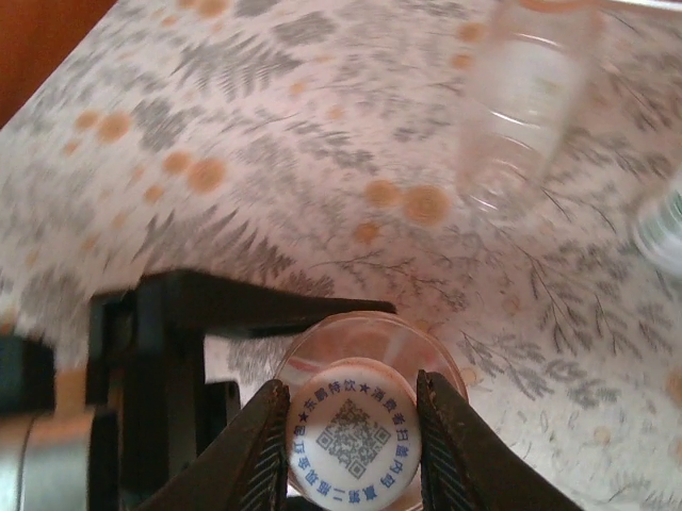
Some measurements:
Q: The bottle at (656, 226) — how far ahead of the fingertips along the approach axis?
A: It's 18.2 cm.
Q: Looking at this photo, what's the depth of the white cap?
A: About 7.1 cm.
Q: How far do I need to slide sideways to line up with the bottle at (656, 226)?
A: Close to 20.6 cm to the right.
